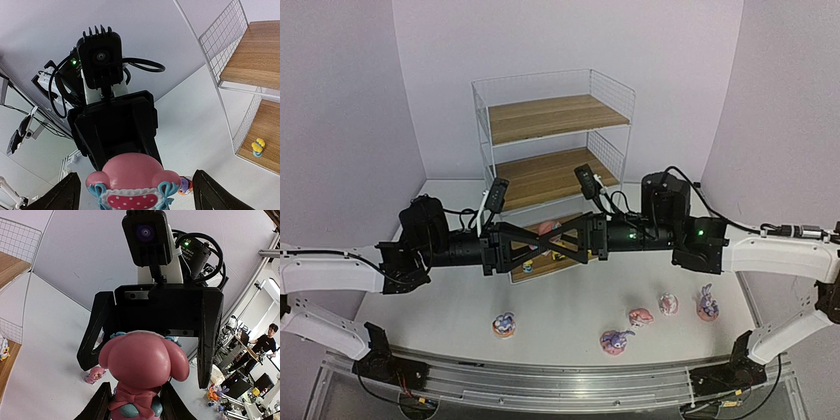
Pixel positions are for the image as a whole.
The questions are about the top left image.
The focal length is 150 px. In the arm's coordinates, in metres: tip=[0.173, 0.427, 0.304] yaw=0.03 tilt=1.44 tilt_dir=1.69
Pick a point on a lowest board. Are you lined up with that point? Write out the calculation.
Lowest board: at (263, 127)
Going straight down, the gripper lands at: (136, 182)
Offset right in the picture ≈ 0.197 m
Offset up in the picture ≈ 0.154 m
Picture right, in the arm's axes = (cos(yaw), sin(yaw)) = (cos(0.03), sin(0.03)) = (1.000, 0.030)
Picture up, in the arm's axes = (-sin(yaw), cos(yaw)) = (-0.030, 1.000)
Move = offset right × picture right + offset up × picture up = 0.197 × (1.000, 0.030) + 0.154 × (-0.030, 1.000) = (0.192, 0.160) m
Target = tip + move = (0.173, 0.427) + (0.192, 0.160) = (0.365, 0.587) m
Length of the move = √(0.192² + 0.160²) = 0.250 m
Lined up (within 0.02 m)? 0.250 ≥ 0.02, so no
